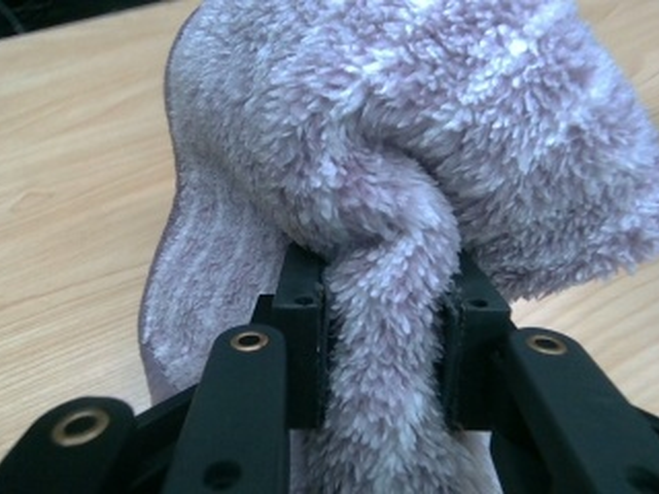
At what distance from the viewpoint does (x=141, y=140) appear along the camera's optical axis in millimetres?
257

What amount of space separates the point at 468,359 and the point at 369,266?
23 millimetres

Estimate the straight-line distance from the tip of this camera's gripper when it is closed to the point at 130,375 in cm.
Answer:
11.6

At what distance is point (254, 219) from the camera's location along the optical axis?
0.339 ft

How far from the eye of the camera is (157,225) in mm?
220

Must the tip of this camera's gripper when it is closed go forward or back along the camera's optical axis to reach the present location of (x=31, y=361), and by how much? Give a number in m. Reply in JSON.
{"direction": "forward", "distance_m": 0.065}

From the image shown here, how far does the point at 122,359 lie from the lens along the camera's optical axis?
17.9 cm

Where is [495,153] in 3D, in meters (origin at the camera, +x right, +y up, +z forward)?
(0.028, 0.016, 0.076)

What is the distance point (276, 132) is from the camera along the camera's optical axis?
0.255 feet

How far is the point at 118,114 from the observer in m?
0.271

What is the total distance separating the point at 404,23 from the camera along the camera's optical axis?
0.245 ft

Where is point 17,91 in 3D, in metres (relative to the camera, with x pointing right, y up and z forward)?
(-0.201, 0.100, 0.285)

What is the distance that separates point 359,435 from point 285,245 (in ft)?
0.138

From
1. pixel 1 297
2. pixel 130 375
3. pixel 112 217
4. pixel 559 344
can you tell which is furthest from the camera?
pixel 112 217

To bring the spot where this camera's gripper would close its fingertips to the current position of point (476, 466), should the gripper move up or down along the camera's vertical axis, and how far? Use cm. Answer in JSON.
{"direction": "down", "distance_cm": 3.2}

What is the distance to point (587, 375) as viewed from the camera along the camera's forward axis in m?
0.062

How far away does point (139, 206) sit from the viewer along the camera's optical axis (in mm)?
227

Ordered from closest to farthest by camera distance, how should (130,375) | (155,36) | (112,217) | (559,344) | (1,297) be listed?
1. (559,344)
2. (130,375)
3. (1,297)
4. (112,217)
5. (155,36)

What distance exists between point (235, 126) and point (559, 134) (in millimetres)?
58

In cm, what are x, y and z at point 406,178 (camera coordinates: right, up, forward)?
(1.4, 1.2, 8.0)

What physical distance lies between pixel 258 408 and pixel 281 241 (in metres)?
0.048

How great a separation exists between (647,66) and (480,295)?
32.3 centimetres

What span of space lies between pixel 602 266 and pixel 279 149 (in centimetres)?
6.5

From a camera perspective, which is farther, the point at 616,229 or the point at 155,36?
the point at 155,36

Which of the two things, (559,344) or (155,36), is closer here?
(559,344)

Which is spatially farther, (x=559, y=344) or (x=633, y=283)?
(x=633, y=283)

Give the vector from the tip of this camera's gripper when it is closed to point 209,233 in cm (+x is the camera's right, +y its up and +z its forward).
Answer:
(-4.0, 1.1, 0.2)
